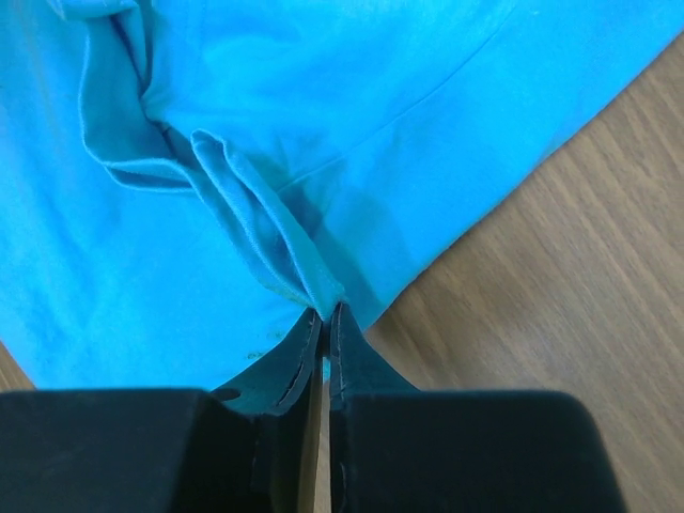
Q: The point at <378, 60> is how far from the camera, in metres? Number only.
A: 0.17
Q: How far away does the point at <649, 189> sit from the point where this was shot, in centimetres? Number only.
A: 16
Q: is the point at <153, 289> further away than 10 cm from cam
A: yes
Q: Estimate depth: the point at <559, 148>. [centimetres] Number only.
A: 17
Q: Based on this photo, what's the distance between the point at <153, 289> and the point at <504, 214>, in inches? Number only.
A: 7
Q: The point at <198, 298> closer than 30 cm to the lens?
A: yes
